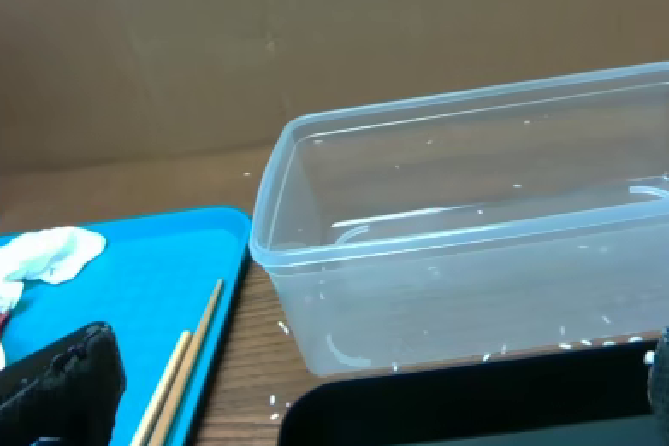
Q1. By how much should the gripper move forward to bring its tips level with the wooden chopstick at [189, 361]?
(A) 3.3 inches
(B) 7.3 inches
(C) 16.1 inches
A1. (B) 7.3 inches

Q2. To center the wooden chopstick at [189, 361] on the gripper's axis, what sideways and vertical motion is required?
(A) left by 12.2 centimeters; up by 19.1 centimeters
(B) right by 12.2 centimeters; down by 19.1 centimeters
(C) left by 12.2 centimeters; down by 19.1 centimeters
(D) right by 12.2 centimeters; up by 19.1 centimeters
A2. (C) left by 12.2 centimeters; down by 19.1 centimeters

